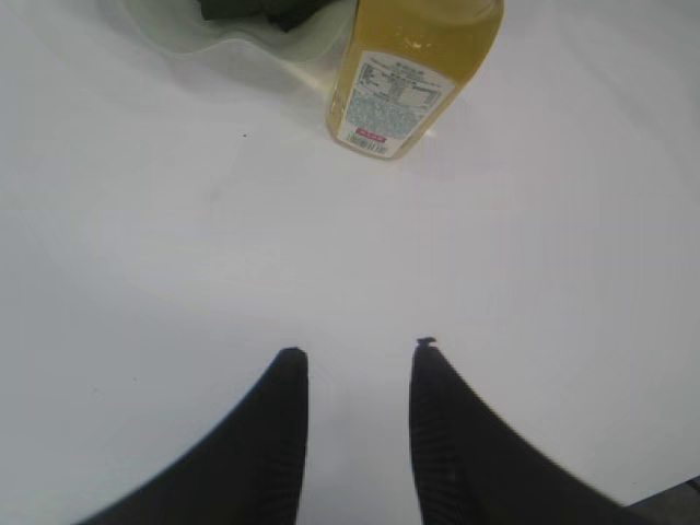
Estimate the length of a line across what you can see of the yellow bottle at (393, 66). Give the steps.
Physical span ≈ 5.7 cm
Opposite edges: (345, 54), (465, 86)
Span in the image = √((465 - 345)² + (86 - 54)²) = 124 px
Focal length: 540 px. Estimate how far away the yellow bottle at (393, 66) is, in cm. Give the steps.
Depth = focal length × physical span / span in the image = 540 × 5.7 / 124 = 24.8 cm
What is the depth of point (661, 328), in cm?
36.8
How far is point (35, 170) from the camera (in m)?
0.31
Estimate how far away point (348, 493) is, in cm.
32.0
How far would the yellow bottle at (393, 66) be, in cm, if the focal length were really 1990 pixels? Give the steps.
Depth = focal length × physical span / span in the image = 1990 × 5.7 / 124 = 91.5 cm
